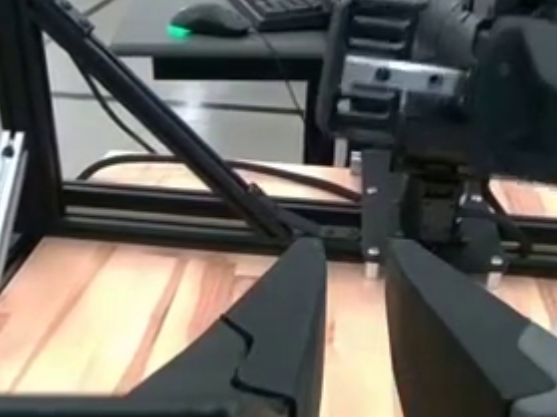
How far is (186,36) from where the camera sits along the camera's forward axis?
0.928 m

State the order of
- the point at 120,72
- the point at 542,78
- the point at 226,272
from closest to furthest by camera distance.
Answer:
the point at 542,78
the point at 120,72
the point at 226,272

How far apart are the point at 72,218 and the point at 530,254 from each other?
42.4cm

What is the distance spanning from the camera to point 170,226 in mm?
608

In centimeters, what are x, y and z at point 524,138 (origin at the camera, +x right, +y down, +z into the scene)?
(8.9, -2.5, 23.0)

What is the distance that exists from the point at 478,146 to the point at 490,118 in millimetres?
12

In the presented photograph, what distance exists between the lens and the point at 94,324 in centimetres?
51.9

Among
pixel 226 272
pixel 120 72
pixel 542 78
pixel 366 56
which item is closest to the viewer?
pixel 542 78

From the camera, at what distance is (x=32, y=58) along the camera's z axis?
52.5 cm

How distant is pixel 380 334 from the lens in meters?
0.516

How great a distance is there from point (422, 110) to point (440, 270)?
0.169 m

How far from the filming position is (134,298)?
1.792ft

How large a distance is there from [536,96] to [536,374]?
0.180 meters

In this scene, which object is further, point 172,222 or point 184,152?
point 172,222

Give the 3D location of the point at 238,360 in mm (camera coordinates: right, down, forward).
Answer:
(-4, 15, 66)

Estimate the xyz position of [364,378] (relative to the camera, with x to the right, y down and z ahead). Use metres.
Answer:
(0.062, 0.121, 0.477)

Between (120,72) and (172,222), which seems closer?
(120,72)

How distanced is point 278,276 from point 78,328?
0.460 m

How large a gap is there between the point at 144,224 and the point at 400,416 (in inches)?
11.41

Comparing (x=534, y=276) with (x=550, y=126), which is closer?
(x=550, y=126)

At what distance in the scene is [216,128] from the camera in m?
2.754

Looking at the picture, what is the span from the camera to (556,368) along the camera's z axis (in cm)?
6.4

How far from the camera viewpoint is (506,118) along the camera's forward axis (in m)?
0.231
